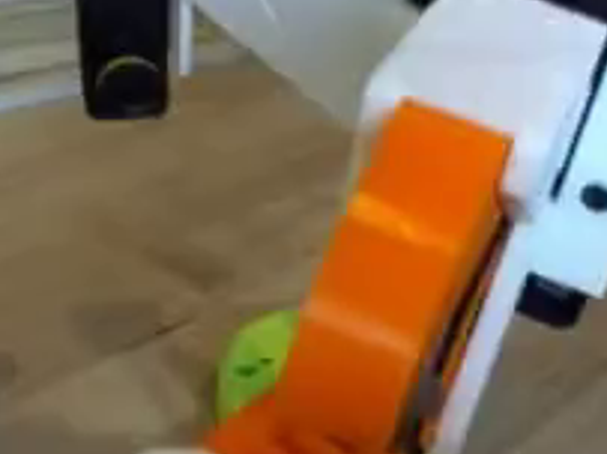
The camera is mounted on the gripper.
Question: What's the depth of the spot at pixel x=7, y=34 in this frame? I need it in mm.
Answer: 600 millimeters.

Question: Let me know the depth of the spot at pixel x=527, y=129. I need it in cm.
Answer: 17.5 centimeters.

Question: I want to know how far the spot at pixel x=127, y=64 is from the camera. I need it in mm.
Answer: 336 millimeters.

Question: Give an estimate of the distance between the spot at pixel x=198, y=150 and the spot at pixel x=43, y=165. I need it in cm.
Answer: 8.1 centimeters.

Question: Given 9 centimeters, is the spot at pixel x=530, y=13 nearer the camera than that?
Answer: No.

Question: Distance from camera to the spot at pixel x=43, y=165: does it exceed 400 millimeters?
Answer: Yes.

